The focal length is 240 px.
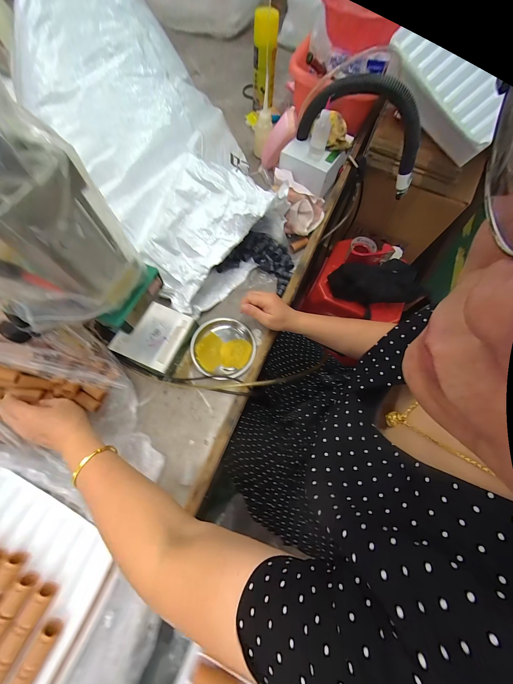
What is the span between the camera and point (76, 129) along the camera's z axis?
0.495 meters

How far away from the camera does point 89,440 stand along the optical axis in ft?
1.101

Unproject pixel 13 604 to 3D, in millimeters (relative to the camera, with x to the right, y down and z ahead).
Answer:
(-313, 339, 304)

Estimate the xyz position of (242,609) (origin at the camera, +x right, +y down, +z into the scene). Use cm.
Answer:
(-1.0, 19.6, 17.2)

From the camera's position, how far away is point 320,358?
22.60 inches

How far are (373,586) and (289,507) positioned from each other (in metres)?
0.355

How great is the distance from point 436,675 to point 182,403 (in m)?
0.429

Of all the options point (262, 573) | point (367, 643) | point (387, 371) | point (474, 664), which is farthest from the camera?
point (387, 371)

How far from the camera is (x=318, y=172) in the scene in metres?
0.571

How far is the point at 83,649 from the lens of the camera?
0.315m

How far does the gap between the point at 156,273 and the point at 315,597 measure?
35.5cm

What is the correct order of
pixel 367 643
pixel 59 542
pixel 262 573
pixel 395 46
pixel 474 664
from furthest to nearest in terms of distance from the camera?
1. pixel 395 46
2. pixel 59 542
3. pixel 262 573
4. pixel 367 643
5. pixel 474 664

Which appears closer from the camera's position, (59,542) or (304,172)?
(59,542)

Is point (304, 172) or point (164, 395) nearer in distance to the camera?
point (164, 395)

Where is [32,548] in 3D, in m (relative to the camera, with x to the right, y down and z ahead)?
(-0.321, 0.296, 0.337)

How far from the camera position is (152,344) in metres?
0.454

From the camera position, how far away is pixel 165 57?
1.779ft

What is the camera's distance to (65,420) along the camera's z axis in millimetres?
337

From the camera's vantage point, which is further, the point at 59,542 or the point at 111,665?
the point at 59,542

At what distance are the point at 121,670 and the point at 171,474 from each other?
0.714 ft

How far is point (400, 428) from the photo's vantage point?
23.7 cm

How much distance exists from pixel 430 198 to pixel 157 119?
2.442ft

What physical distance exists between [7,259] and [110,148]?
1.442 ft
